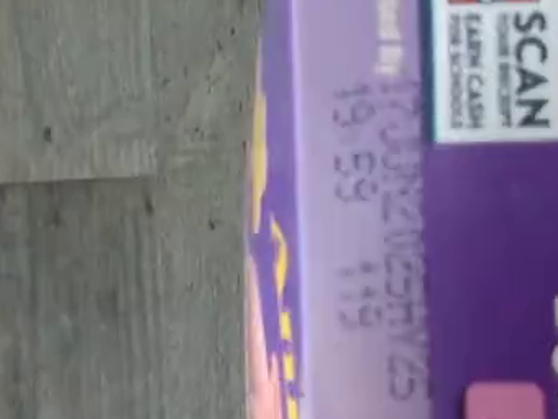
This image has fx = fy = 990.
the surface at (228, 168) to the surface at (71, 135) straight line (inches): 3.2
range to the surface at (71, 135) (inches): 19.2
the surface at (199, 382)–the surface at (15, 137) distance (inches): 6.0
the surface at (199, 382) distance to camera (inches): 19.4
spatial distance the surface at (33, 329) to the surface at (76, 313) (inches): 0.9
the surface at (15, 137) camera distance (inches): 19.0
